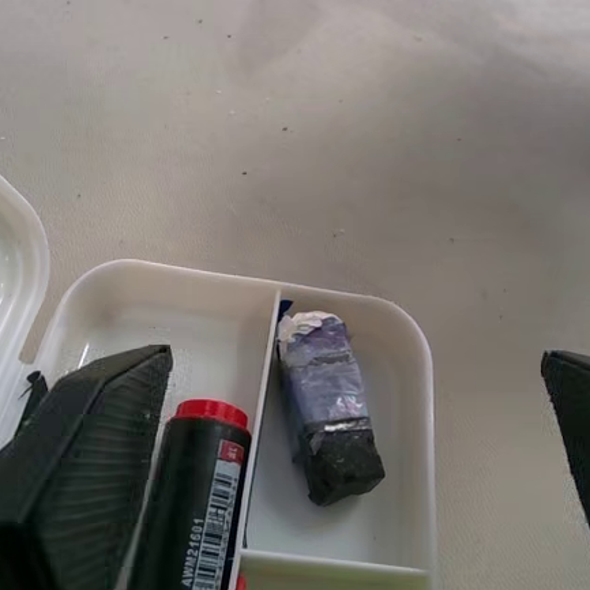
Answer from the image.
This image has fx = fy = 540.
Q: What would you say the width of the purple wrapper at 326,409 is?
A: Approximately 2.0 cm.
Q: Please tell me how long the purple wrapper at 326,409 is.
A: Estimated 4.8 cm.
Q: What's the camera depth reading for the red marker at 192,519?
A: I'd say 10.9 cm.
